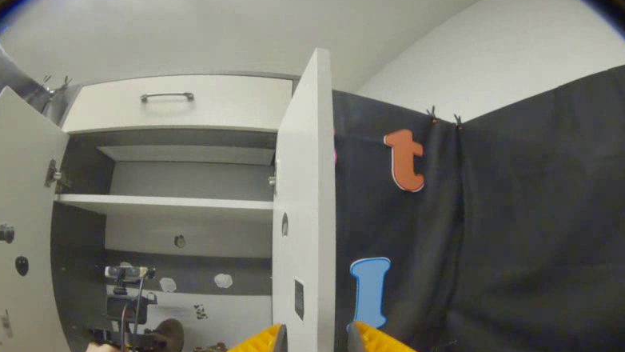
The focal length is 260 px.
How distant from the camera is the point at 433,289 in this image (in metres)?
0.70

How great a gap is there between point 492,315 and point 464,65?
143.5 cm

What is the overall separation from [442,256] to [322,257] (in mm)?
752

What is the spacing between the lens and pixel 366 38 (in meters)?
1.66

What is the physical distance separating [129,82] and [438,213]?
1003 millimetres

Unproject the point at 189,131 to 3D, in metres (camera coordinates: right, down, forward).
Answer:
(-0.237, -0.106, 0.452)

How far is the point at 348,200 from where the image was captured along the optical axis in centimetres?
72.7

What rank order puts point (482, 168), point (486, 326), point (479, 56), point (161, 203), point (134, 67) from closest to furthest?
point (161, 203), point (486, 326), point (482, 168), point (479, 56), point (134, 67)

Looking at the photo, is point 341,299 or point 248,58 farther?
point 248,58

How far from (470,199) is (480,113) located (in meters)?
0.54

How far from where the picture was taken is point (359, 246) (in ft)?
2.28

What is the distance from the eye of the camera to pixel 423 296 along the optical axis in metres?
0.68

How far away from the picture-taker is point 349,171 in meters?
0.76

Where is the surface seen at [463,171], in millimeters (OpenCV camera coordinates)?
(628, -45, 939)

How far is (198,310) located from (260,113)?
0.61m

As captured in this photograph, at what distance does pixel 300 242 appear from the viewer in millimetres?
225

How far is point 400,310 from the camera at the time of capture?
2.177ft

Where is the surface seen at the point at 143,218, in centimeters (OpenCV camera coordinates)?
(-49.5, 12.0, 62.3)

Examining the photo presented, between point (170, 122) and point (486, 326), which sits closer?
point (170, 122)

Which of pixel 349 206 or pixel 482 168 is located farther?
pixel 482 168

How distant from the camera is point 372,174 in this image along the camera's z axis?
0.79m

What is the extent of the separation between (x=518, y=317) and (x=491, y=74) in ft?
4.08

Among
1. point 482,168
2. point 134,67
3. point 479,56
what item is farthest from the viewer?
point 134,67
